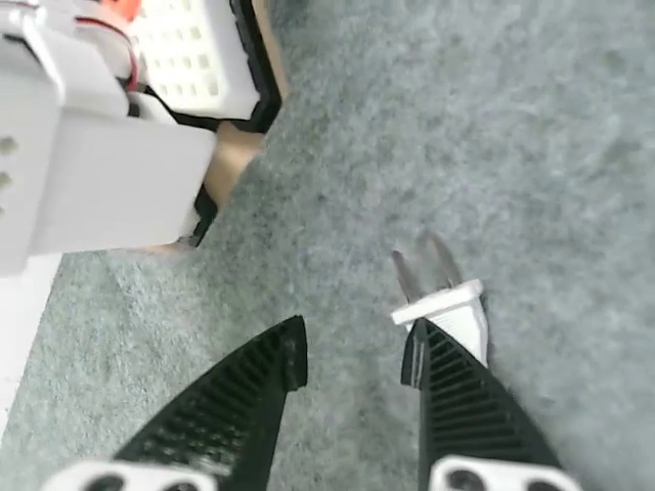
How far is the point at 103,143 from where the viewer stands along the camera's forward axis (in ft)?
0.419

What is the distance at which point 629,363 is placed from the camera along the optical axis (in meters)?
0.108

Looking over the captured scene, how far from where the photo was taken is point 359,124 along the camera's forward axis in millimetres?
140

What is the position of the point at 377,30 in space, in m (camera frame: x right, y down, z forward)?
(0.012, -0.063, 0.134)

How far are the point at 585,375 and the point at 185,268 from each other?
14.5 cm

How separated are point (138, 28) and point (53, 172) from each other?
0.244 feet

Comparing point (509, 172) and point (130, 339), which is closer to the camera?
point (509, 172)

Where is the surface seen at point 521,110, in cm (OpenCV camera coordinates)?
(4.6, -3.4, 11.5)

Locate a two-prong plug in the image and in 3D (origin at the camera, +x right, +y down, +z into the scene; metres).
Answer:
(442, 305), at (0.029, 0.016, 0.126)

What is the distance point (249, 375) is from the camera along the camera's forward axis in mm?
102

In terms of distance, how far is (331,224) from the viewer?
148 millimetres

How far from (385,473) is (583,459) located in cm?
5.9

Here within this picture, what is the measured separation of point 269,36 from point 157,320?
12.6 centimetres

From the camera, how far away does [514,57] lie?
115 mm

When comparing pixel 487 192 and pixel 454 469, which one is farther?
pixel 487 192

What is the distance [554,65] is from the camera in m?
0.111

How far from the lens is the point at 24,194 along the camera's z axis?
11.4 centimetres

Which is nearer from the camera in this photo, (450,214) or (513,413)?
(513,413)
